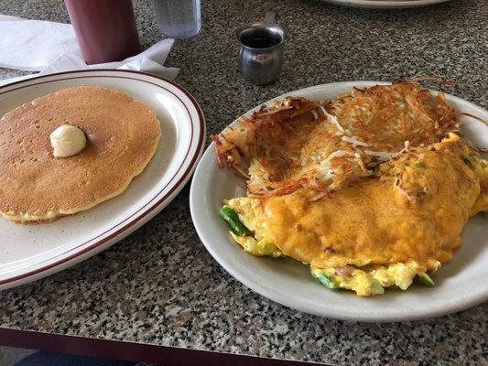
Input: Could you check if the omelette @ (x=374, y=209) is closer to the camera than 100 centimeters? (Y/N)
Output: Y
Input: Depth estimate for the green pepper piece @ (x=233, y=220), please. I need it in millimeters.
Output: Roughly 567 millimeters.
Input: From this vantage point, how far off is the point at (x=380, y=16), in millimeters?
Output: It's about 892 millimeters away.
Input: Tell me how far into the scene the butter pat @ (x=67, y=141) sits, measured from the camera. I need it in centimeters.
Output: Looks like 66.4 centimeters.
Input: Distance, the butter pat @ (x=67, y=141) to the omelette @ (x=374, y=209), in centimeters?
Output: Roughly 30.0 centimeters in a straight line.
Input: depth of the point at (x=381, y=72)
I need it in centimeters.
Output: Roughly 78.9 centimeters.
